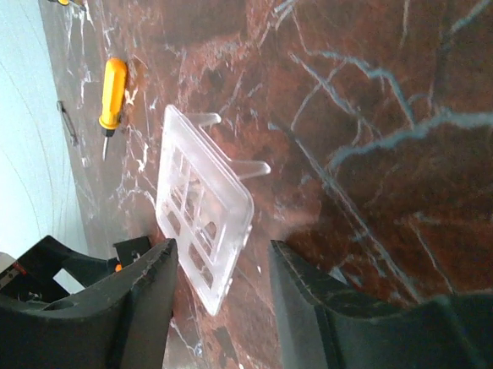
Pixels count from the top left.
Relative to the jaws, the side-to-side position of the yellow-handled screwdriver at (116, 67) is 8.4 centimeters to the left.
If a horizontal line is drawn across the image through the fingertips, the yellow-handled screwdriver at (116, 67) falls above it.
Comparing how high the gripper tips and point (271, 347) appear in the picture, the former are higher.
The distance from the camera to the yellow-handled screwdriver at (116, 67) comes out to 27.3 centimeters.
